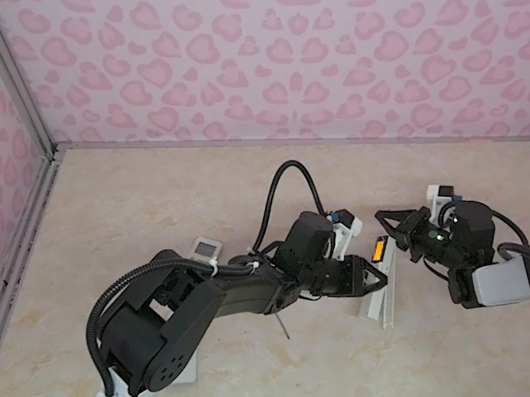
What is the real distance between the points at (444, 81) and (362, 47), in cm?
20.9
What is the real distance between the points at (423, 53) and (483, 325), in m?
0.553
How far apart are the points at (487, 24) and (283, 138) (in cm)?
50.3
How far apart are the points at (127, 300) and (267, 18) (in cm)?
66.4
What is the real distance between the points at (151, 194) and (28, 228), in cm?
27.0
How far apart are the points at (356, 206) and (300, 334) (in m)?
0.320
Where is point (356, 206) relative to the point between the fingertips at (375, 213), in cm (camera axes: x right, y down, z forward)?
-1.6, -1.0, 12.4
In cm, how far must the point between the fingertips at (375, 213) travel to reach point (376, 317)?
20.2
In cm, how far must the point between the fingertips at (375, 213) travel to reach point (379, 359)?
26.4
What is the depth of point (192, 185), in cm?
115.7
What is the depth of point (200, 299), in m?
0.550
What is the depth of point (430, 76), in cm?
113.6
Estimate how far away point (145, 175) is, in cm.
118.1
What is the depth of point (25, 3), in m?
0.978
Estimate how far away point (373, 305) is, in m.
0.895
